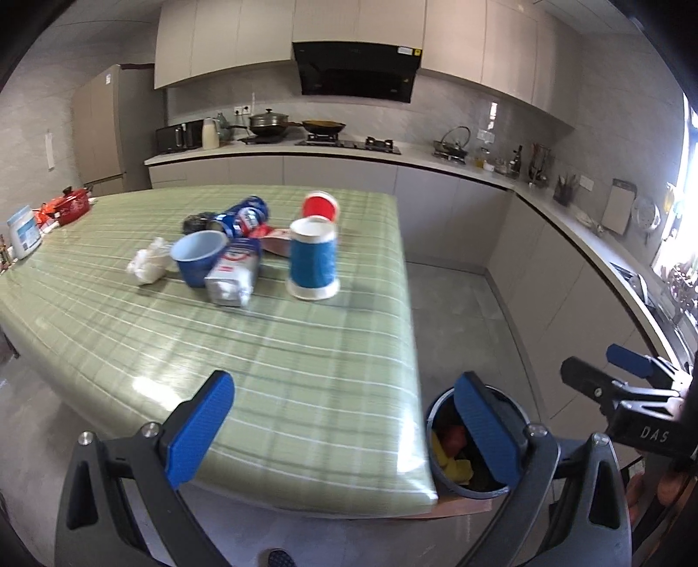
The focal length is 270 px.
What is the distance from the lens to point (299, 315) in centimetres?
31.0

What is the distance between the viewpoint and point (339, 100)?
5.599 feet

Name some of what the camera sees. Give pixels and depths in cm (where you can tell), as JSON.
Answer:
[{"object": "light blue cup", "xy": [197, 257]}, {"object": "blue can", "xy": [244, 216], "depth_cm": 40.5}, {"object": "tall blue cup", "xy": [313, 265], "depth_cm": 30.7}, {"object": "bin", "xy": [473, 441]}, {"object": "red cup", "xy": [321, 206], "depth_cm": 42.9}, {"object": "crumpled white tissue", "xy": [148, 262], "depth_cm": 32.9}]

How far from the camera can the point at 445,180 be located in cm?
154.8

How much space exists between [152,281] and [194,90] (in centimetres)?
253.6

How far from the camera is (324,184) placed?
5.538ft

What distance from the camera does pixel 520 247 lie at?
1.427 m

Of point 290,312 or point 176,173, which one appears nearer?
point 290,312

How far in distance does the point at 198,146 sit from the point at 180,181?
32.3 centimetres

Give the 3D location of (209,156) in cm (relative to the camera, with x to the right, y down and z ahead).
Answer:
(-97.2, -105.9, 161.3)

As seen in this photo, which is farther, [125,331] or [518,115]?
[518,115]

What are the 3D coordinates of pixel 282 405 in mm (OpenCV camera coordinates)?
(-51, 95, 220)

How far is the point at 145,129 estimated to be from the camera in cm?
151.5

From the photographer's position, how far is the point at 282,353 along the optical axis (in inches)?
10.46

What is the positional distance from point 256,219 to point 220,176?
65.54 inches

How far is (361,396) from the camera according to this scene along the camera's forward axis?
0.764 ft

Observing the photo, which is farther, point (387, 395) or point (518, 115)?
point (518, 115)

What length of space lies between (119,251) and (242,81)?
2.161 m
